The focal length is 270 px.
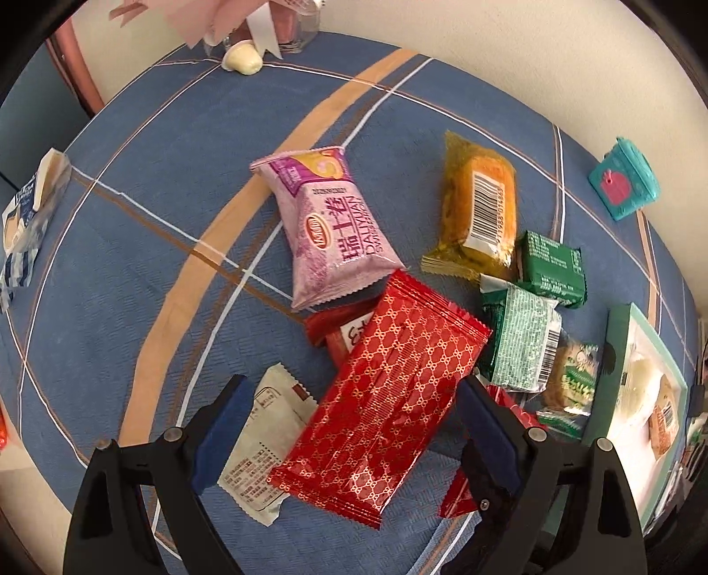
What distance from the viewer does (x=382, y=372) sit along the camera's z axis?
0.12m

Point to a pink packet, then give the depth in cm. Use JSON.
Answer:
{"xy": [336, 230], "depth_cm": 13.2}

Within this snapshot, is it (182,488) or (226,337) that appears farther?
(226,337)

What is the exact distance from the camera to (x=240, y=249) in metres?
0.16

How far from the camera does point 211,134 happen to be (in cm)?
18.2

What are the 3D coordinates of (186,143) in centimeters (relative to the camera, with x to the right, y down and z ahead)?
(-14.9, -14.5, 17.9)

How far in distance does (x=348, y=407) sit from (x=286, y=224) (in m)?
0.10

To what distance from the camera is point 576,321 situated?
0.17 metres

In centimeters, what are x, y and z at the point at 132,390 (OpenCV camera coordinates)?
(-14.8, 5.8, 13.1)

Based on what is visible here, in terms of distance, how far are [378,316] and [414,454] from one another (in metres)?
0.07

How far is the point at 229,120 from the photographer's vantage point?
18.8 cm

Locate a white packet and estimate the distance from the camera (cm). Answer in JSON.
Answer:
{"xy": [261, 437], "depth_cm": 12.0}

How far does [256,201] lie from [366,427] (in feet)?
0.51

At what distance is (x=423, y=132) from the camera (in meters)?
0.20

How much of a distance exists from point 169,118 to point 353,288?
27.5 centimetres

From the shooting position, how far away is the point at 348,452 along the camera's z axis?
10.7cm

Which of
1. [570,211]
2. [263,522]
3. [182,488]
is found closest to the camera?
[182,488]

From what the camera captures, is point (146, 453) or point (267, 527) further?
point (267, 527)

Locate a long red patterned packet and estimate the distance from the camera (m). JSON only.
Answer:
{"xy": [385, 398], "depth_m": 0.115}

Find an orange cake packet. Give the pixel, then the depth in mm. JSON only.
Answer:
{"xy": [482, 212], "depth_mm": 139}

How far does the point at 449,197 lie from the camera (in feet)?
0.54

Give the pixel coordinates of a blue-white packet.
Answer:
(26,217)
